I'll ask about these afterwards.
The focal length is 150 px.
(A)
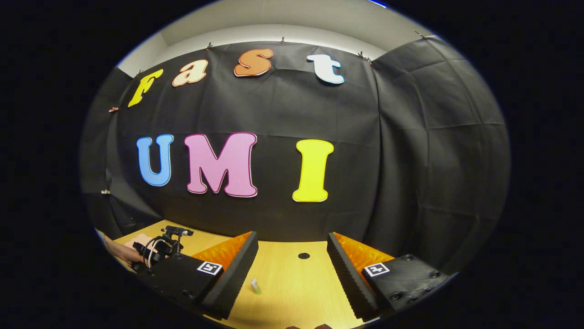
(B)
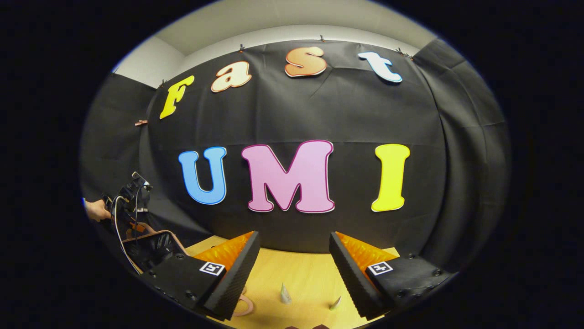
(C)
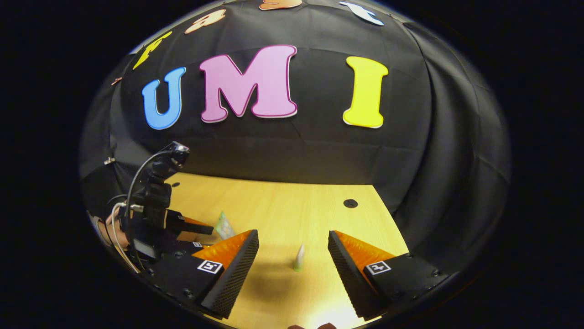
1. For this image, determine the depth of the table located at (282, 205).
about 18.9 in
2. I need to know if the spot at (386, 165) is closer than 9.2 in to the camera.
nope
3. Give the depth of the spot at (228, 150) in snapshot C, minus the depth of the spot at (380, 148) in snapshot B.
2.9 in
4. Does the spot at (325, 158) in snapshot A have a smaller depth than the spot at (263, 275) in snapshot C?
nope
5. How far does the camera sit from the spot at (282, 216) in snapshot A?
about 24.7 in
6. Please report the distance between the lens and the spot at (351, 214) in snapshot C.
about 17.2 in
